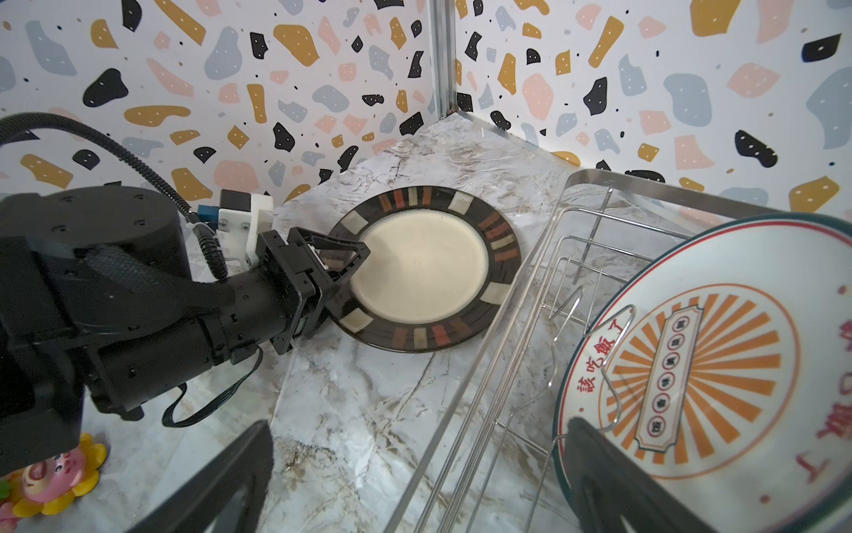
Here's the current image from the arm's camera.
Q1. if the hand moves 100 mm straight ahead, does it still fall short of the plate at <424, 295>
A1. Yes

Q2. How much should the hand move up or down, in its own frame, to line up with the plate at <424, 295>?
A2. Down: 83 mm

